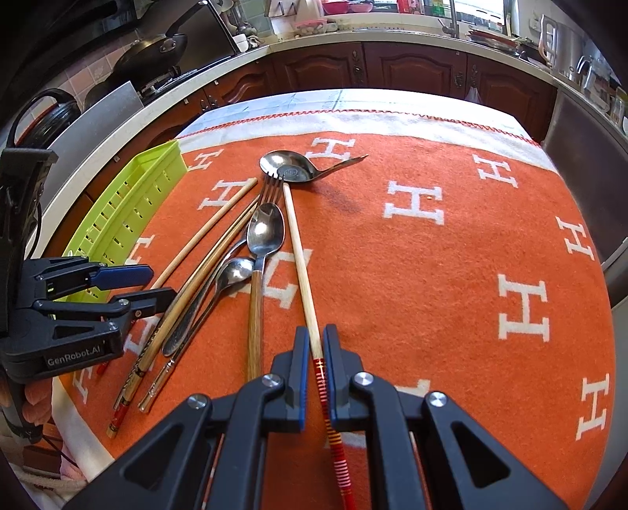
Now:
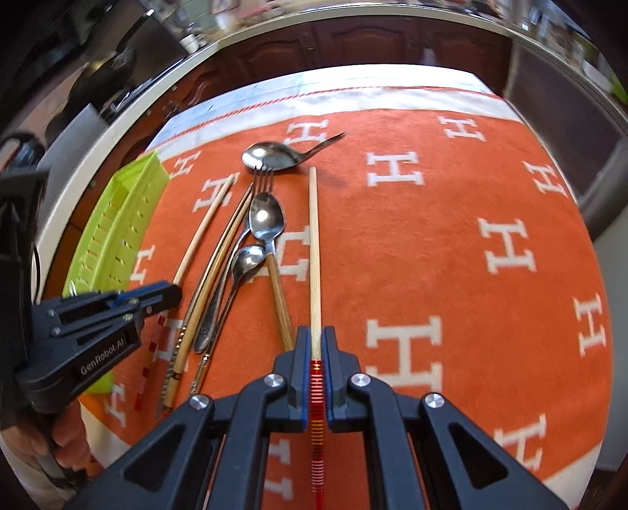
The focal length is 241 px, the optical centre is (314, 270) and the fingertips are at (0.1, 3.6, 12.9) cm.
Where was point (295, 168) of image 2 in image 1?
[310, 184]
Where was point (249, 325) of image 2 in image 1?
[220, 340]
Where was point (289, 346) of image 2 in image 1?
[252, 376]
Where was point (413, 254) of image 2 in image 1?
[415, 303]
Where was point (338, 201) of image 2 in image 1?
[345, 227]
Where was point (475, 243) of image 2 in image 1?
[489, 302]
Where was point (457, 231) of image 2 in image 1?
[471, 284]
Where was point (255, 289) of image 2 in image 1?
[235, 304]
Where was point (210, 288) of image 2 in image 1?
[193, 292]
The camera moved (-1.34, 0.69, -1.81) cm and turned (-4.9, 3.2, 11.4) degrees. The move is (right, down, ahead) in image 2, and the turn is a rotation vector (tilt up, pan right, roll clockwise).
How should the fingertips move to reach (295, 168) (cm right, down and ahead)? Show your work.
In image 1: (310, 184)
Lens distortion: small
Corrected for the turn = (310, 184) rotated by (4.9, -3.2, -11.4) degrees = (276, 164)
Shift in x = 276 - 295 = -19 px
Pixels from centre = 276 - 314 = -38 px
Depth = (focal length * move right - pixels from centre * move ahead) / shift = (241 * (-1.34) - (-38) * (-1.81)) / (-19) = (-322.94 - 68.78) / (-19) = -391.72 / (-19) = 20.6 cm
Right of the camera ~ -1.8 cm
Down from the camera ~ -9.4 cm
Offset = (right, down, depth) - fingertips = (-1.8, -9.4, 20.6) - (0.1, 3.6, 12.9) = (-1.9, -13.0, 7.7) cm
Would the fingertips close on that exact spot? no
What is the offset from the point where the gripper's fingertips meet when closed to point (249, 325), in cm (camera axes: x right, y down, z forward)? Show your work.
In image 1: (220, 340)
Lens distortion: too large to triangulate
Depth by eye ~ 15.8 cm
Right of the camera ~ -4.5 cm
Down from the camera ~ 3.7 cm
Offset = (right, down, depth) - fingertips = (-4.5, 3.7, 15.8) - (0.1, 3.6, 12.9) = (-4.6, 0.1, 2.9) cm
Would the fingertips close on that exact spot? no
